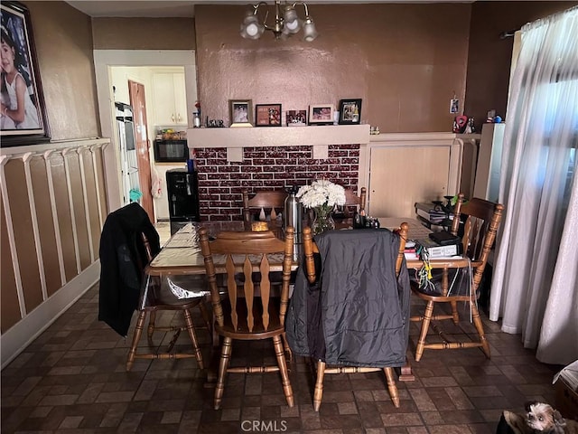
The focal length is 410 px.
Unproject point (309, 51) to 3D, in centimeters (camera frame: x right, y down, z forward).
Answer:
(18, -149, 366)

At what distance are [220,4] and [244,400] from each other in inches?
124

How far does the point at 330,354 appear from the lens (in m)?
1.87

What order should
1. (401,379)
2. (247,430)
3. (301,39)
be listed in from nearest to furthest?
(247,430) < (401,379) < (301,39)

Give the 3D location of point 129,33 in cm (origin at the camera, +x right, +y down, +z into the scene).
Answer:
(-152, -175, 388)

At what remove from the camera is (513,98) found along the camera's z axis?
2.61 m

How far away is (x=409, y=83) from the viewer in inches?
148

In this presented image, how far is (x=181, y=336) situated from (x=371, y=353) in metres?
1.42

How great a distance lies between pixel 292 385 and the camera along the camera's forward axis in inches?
87.1

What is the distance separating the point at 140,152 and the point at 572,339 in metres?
4.96

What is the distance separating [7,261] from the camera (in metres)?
2.46

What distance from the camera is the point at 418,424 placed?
6.31ft

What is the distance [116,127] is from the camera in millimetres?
4070

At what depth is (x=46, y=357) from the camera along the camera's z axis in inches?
99.0

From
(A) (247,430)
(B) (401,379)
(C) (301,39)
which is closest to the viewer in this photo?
(A) (247,430)

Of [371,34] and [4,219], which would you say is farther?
[371,34]

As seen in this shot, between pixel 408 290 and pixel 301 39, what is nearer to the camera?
pixel 408 290

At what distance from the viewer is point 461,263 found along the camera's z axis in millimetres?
2166

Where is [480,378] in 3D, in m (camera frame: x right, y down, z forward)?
(1.06, 0.89, 2.25)

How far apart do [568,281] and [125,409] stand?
95.4 inches

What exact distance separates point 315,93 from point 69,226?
7.83 ft

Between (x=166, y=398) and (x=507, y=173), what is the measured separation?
2.49 meters
